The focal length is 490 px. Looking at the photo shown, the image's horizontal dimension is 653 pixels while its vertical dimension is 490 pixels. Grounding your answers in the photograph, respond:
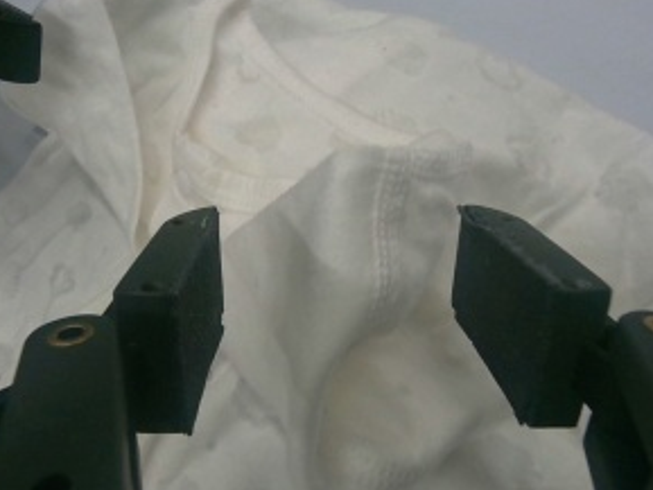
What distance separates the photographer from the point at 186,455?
161mm

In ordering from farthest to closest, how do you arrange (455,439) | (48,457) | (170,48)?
(170,48) > (455,439) > (48,457)

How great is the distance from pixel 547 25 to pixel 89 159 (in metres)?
0.20

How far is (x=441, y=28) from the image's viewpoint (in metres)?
0.21

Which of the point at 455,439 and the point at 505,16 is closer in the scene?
the point at 455,439

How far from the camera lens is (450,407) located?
0.417ft

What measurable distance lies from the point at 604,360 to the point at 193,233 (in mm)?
72

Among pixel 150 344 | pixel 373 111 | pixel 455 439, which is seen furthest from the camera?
pixel 373 111

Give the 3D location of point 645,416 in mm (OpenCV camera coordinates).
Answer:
(40, 21, 62)

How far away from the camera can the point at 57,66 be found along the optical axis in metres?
0.20

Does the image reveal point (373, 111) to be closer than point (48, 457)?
No

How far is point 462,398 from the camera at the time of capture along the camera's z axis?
0.13 metres

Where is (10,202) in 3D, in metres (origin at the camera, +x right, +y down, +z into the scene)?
(-0.157, -0.021, 0.236)

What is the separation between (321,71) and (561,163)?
99mm

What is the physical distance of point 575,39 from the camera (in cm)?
19.1

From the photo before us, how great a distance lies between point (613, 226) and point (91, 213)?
202 millimetres

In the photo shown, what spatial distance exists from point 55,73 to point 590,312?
0.22m

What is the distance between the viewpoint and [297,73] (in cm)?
20.6

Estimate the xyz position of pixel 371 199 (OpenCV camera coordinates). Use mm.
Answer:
(9, -10, 105)

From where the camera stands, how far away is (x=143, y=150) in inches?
8.33

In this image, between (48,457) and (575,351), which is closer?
(48,457)

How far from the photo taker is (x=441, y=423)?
125 mm

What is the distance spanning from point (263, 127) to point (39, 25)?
8.3cm
